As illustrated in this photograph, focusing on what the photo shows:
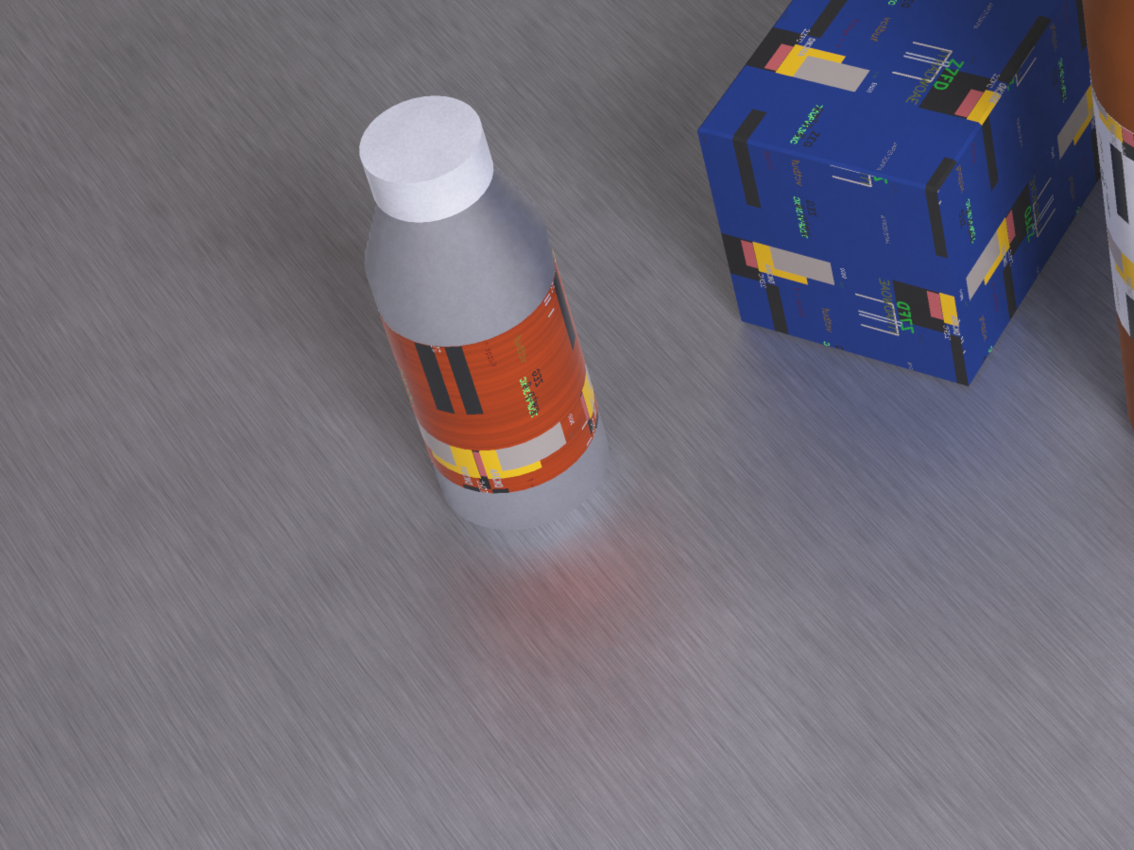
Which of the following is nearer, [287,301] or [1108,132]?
[1108,132]

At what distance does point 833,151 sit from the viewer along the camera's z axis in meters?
0.808

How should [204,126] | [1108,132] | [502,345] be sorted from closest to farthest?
[1108,132] → [502,345] → [204,126]

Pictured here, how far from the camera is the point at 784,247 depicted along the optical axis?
0.841 meters

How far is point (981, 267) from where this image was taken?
0.829 metres

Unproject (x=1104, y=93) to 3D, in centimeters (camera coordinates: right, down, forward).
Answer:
(12.1, -7.5, 73.3)

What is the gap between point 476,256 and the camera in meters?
0.778

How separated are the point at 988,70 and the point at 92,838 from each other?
295 millimetres

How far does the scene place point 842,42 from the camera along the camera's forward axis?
0.834 metres

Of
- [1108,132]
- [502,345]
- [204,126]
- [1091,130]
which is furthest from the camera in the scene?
[204,126]

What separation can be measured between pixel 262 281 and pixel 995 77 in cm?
22.9

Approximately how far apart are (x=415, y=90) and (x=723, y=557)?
0.703 feet

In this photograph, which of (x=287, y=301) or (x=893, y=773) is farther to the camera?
(x=287, y=301)

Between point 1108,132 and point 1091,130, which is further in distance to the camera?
point 1091,130

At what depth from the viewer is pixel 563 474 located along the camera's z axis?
2.734ft

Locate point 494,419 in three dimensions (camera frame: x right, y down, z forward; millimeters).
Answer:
(-18, -1, 811)

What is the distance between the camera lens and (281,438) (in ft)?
2.893

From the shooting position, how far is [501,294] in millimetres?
783

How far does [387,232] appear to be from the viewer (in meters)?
0.781

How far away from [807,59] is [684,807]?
0.646 feet

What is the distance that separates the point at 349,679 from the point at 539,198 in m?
0.172

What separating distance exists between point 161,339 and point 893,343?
0.696ft

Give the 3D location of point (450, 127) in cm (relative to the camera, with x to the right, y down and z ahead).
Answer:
(-2.8, -7.1, 77.2)
